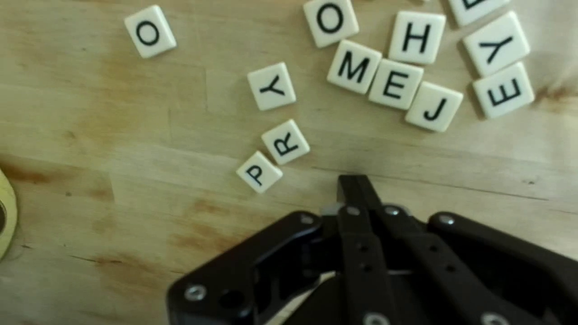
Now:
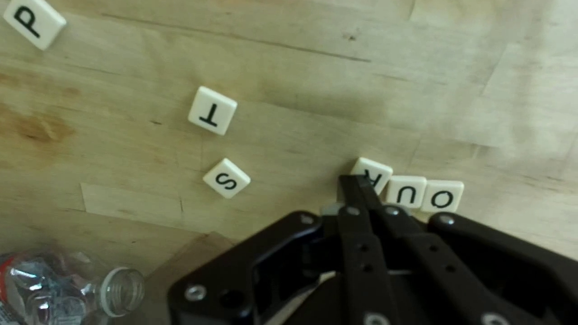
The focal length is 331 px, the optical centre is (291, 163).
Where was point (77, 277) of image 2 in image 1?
out of view
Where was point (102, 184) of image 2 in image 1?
hidden
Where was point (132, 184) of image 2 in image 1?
hidden
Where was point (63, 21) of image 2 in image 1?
[281, 174]
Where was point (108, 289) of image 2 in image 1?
out of view
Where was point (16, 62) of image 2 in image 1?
[232, 199]
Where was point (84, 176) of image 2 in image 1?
hidden
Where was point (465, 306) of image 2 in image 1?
on the gripper
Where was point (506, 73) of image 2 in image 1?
out of view
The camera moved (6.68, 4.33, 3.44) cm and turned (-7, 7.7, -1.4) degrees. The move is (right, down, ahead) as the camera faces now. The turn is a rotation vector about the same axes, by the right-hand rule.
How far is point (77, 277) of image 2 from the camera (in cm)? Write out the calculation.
Same point in image 1: out of view, so can't triangulate
Depth by eye ≈ 22.7 cm
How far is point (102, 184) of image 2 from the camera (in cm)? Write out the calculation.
Same point in image 1: hidden, so can't triangulate
Depth by eye ≈ 19.0 cm
